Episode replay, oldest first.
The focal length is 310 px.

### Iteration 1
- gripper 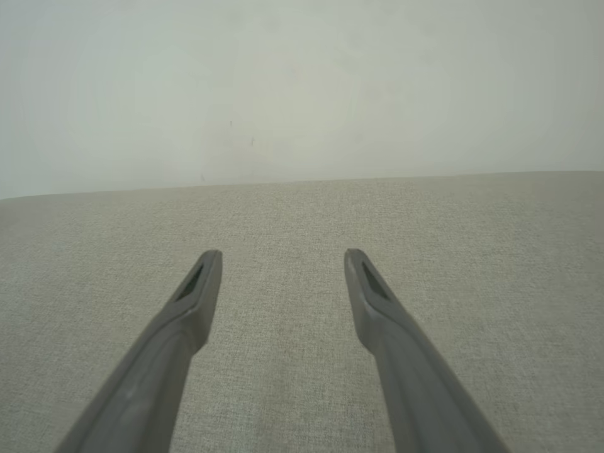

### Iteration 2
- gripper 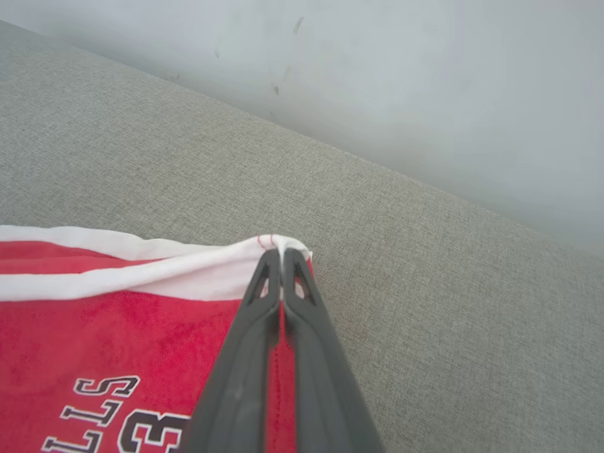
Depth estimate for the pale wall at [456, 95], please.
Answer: Approx. 28.6 cm.
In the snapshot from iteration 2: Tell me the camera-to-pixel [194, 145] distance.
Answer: Approx. 24.3 cm.
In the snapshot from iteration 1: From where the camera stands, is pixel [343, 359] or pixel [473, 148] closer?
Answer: Pixel [343, 359].
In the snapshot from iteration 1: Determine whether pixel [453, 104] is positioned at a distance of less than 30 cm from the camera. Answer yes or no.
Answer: No.
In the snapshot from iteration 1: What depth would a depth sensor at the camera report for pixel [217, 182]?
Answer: Approx. 58.9 cm.
